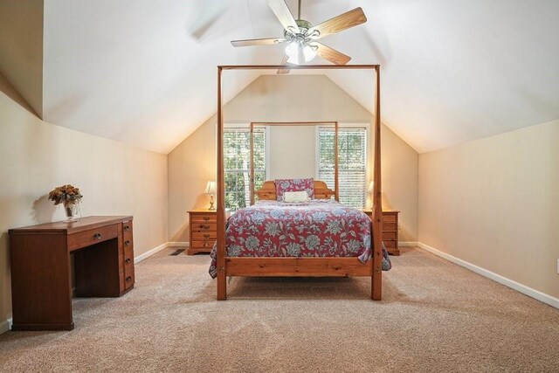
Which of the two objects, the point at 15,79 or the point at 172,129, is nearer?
the point at 15,79

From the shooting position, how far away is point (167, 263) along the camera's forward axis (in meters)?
3.93

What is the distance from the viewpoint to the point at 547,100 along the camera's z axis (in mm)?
2350

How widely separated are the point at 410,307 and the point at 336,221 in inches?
37.9

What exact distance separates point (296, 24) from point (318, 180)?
2.87 m

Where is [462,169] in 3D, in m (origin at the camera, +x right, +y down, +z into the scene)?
(2.44, -0.22, 3.76)

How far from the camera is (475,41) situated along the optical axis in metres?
2.38

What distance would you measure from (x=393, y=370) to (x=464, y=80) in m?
2.72

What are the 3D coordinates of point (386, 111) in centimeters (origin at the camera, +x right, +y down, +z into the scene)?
(172, -121, 452)

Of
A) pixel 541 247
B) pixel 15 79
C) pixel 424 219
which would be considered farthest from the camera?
pixel 424 219

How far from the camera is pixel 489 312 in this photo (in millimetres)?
2357

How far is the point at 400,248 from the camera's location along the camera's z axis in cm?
481

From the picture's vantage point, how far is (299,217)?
9.04 ft

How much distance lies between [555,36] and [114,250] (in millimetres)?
3922

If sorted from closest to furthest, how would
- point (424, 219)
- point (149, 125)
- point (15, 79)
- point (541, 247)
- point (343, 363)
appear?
point (343, 363) < point (15, 79) < point (541, 247) < point (149, 125) < point (424, 219)

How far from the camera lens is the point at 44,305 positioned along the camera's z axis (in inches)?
82.0

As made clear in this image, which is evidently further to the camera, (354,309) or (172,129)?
(172,129)

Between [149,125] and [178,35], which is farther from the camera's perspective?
[149,125]

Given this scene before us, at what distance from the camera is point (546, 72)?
7.09 feet

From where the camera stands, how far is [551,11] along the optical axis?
6.05 feet

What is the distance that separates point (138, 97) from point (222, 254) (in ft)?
6.53

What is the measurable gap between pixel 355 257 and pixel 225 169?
312cm

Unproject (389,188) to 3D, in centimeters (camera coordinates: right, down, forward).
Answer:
(192, 3, 494)
